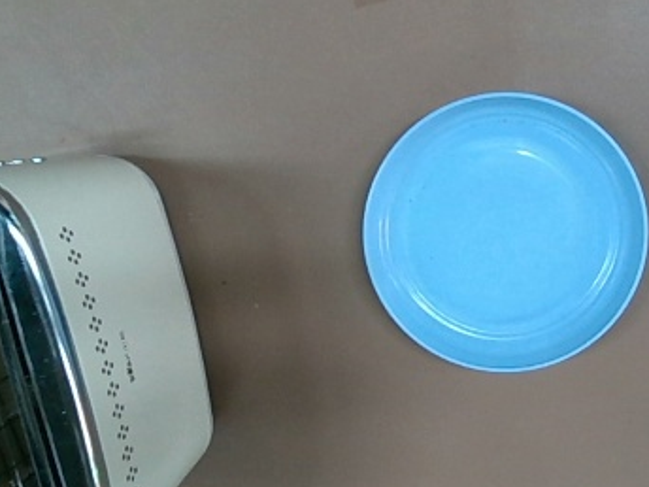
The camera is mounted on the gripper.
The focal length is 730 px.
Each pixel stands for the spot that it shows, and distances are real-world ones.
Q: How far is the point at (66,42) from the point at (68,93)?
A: 3.7 cm.
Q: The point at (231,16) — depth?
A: 53.5 cm.
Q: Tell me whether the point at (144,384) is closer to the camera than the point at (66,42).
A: Yes.
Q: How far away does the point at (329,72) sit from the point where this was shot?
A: 52.8 cm.
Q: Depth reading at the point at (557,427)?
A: 54.0 cm.
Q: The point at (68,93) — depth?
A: 56.8 cm.
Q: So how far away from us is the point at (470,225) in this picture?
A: 51.8 cm.
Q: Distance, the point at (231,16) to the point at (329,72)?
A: 8.1 cm.
